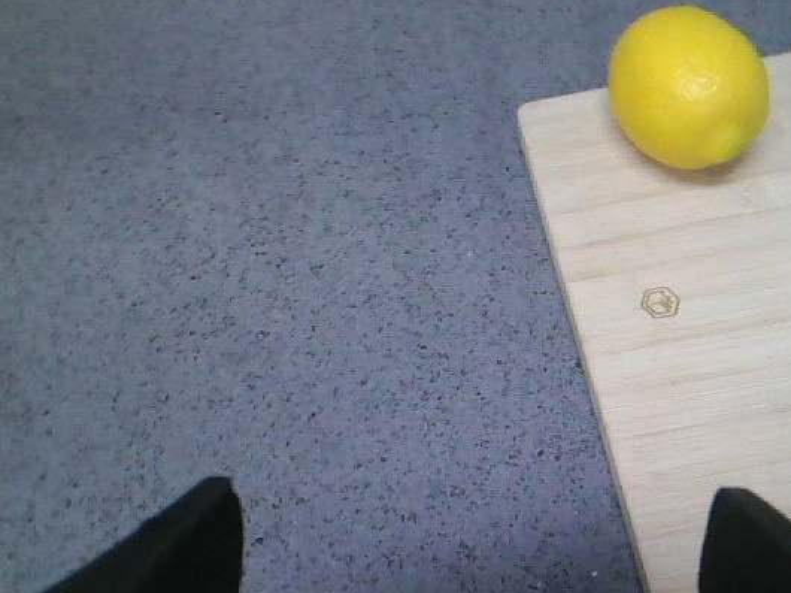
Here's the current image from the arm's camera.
In the real world, how wide is the lemon at x=688, y=81, in centimeters? Use a full sentence.
The span of the lemon at x=688, y=81 from edge to edge is 7.9 cm.
How far off is the lemon at x=688, y=81 from whoever took this picture, in centimeters? Tell me briefly.
The depth at the lemon at x=688, y=81 is 32.6 cm.
